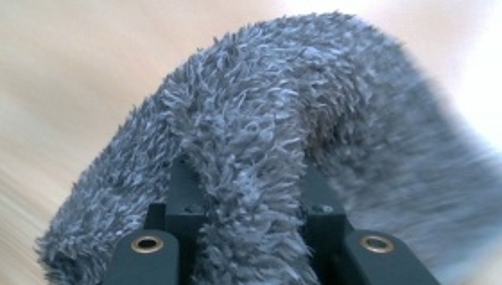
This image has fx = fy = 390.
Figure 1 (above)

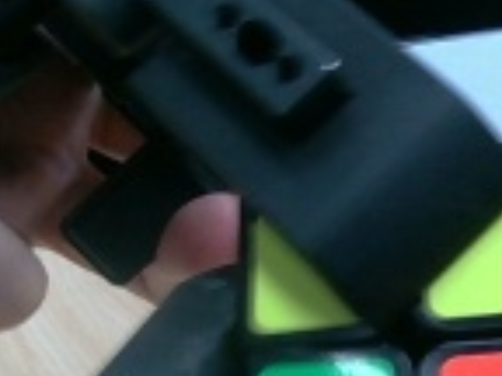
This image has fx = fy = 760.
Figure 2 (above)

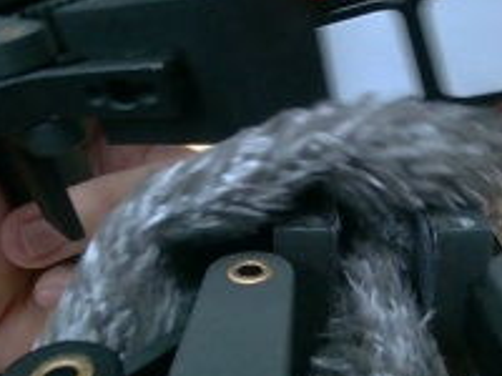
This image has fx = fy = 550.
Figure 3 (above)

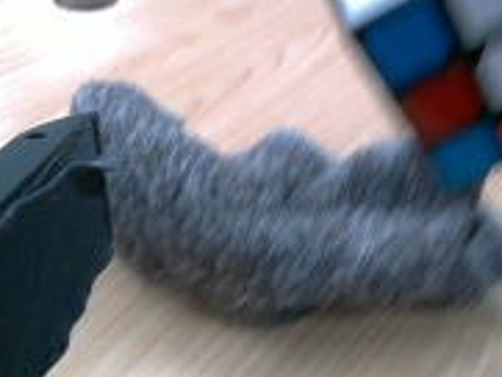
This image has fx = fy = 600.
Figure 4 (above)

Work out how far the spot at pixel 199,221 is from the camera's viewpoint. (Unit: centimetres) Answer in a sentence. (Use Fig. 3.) The distance between the camera and the spot at pixel 199,221 comes out to 8.0 centimetres.
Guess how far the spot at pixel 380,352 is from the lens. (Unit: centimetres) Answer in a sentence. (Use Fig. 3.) The camera depth at the spot at pixel 380,352 is 7.1 centimetres.
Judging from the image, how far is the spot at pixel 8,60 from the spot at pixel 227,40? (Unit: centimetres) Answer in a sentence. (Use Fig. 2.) The spot at pixel 227,40 lies at a distance from the spot at pixel 8,60 of about 6.6 centimetres.
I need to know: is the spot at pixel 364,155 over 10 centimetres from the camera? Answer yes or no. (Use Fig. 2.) No.
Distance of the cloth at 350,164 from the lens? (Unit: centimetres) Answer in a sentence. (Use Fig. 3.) The camera is separated from the cloth at 350,164 by 7.2 centimetres.
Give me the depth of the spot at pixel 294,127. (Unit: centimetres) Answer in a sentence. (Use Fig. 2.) Relative to the camera, the spot at pixel 294,127 sits at a depth of 8.4 centimetres.
